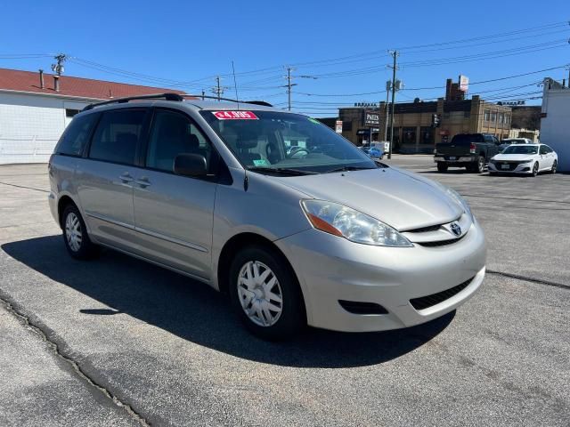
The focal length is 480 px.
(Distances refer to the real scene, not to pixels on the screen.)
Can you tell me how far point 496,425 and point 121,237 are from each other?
3688 millimetres

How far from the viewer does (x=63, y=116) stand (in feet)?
109

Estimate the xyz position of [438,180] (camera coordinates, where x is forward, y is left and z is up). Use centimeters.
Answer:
(1897, -605, 132)

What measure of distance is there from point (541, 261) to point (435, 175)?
16.4 m

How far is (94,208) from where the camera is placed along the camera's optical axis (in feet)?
17.1

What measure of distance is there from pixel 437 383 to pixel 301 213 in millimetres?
1369

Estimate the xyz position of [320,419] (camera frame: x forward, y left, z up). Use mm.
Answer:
(2623, -192, -1123)

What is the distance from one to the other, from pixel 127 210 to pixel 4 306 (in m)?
1.35

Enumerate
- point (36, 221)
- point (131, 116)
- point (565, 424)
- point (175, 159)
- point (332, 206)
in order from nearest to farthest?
1. point (565, 424)
2. point (332, 206)
3. point (175, 159)
4. point (131, 116)
5. point (36, 221)

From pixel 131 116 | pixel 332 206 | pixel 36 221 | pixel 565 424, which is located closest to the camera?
pixel 565 424

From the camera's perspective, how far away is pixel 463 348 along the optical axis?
347cm

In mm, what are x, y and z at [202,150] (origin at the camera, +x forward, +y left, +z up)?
(4035, 690, 526)

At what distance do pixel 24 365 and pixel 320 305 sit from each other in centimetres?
202

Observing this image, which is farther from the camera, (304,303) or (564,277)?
(564,277)

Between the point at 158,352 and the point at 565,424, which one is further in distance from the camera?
the point at 158,352

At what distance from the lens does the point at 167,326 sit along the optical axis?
3881mm

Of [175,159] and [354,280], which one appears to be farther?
[175,159]

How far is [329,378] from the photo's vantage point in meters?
3.06

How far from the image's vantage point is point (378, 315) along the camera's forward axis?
10.2 ft

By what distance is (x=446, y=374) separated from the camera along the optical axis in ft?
10.2

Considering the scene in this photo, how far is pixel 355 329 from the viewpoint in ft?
10.2

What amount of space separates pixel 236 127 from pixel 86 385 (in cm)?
231

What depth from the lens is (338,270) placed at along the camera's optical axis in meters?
3.05
